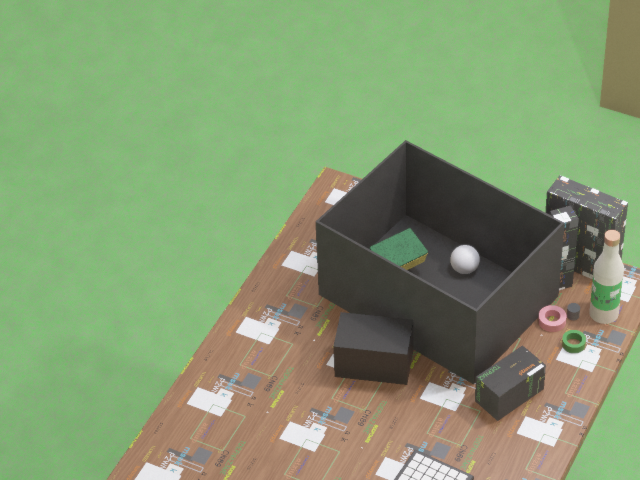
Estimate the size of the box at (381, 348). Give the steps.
True size ≈ 15.5 cm
Edges: (334, 344), (412, 352)
Apparent size = √((412 − 334)² + (352 − 344)²) = 78 px
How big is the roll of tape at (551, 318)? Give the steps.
True size ≈ 5.3 cm
Edges: (539, 318), (565, 318)
Apparent size = 565 − 539 = 26 px
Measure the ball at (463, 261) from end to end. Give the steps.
True size ≈ 5.8 cm
Edges: (455, 270), (474, 250)
Apparent size = √((474 − 455)² + (270 − 250)²) = 28 px
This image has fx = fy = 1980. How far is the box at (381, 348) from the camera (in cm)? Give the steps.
Distance from the camera = focal length × true size ÷ apparent size = 1980 × 15.5 ÷ 78 = 393.5 cm
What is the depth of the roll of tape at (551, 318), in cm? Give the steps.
Distance from the camera = focal length × true size ÷ apparent size = 1980 × 5.3 ÷ 26 = 403.6 cm
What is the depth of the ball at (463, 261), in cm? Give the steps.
Distance from the camera = focal length × true size ÷ apparent size = 1980 × 5.8 ÷ 28 = 410.1 cm
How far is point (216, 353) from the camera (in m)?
4.040
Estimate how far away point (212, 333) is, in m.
4.077
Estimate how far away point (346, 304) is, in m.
4.094
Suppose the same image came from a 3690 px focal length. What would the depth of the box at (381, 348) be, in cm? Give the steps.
Distance from the camera = focal length × true size ÷ apparent size = 3690 × 15.5 ÷ 78 = 733.3 cm
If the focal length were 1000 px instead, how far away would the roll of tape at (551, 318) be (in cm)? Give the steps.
Distance from the camera = focal length × true size ÷ apparent size = 1000 × 5.3 ÷ 26 = 203.8 cm
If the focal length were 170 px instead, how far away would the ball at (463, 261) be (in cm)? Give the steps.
Distance from the camera = focal length × true size ÷ apparent size = 170 × 5.8 ÷ 28 = 35.2 cm
